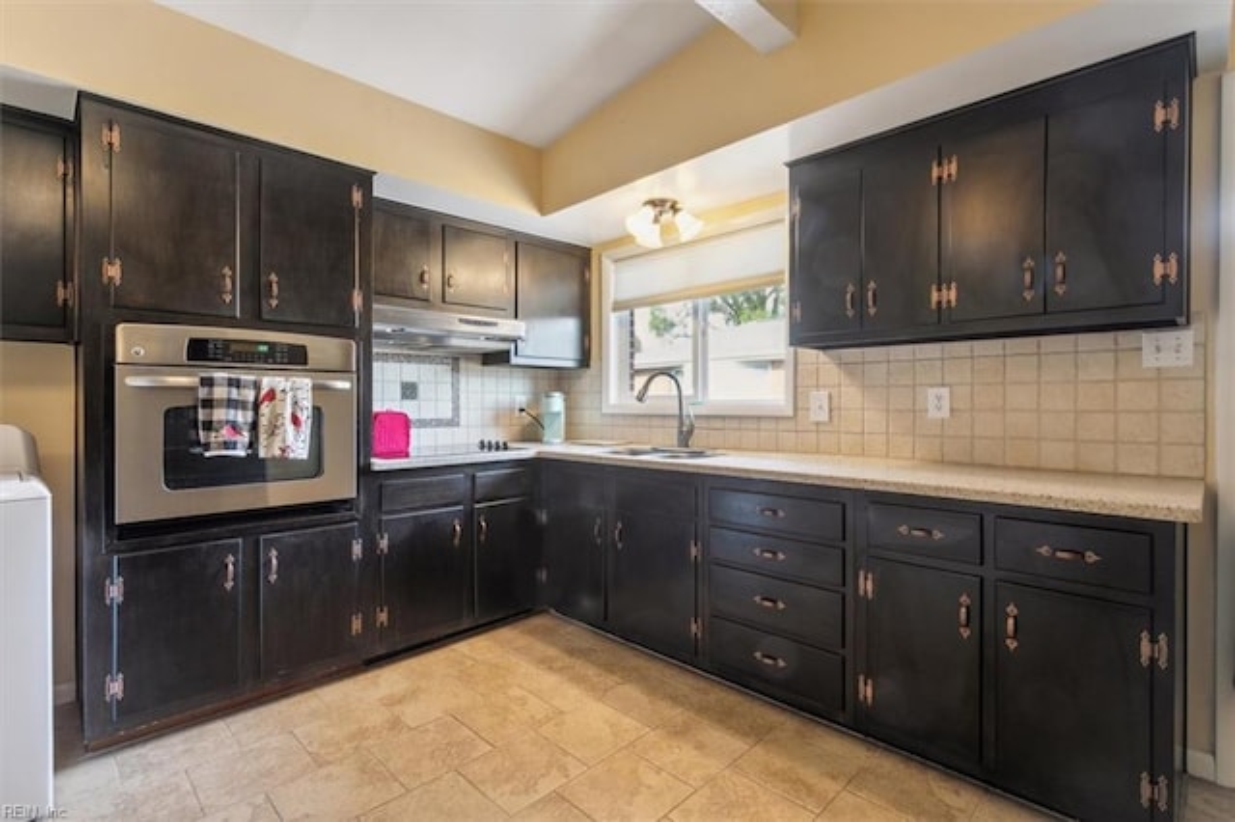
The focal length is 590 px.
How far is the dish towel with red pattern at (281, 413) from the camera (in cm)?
227.5
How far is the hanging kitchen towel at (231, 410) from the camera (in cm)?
214.5
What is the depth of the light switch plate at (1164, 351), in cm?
192.1
